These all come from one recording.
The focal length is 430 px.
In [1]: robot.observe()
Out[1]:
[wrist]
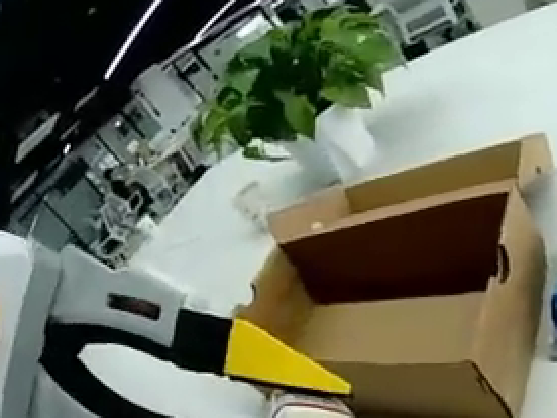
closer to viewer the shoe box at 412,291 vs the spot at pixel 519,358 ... the spot at pixel 519,358
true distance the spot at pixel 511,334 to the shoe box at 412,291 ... 18.1 cm
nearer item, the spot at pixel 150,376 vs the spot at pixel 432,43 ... the spot at pixel 150,376
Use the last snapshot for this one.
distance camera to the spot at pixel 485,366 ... 20.8 cm
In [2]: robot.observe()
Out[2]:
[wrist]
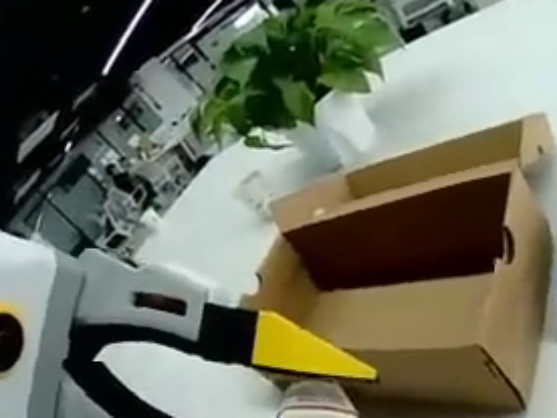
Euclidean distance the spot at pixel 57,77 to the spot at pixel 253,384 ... 582.5 cm
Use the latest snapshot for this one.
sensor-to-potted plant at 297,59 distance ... 66.1 cm
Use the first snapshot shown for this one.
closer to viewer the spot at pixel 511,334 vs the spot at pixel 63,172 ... the spot at pixel 511,334
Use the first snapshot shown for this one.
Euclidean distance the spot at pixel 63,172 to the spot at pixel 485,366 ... 688.1 cm
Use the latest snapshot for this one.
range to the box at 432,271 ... 39.8 cm
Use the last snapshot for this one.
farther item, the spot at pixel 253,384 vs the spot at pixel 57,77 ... the spot at pixel 57,77
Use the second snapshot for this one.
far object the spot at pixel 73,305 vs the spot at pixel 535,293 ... the spot at pixel 535,293
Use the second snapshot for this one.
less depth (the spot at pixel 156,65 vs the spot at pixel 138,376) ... the spot at pixel 138,376
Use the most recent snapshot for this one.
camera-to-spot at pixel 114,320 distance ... 16.3 cm
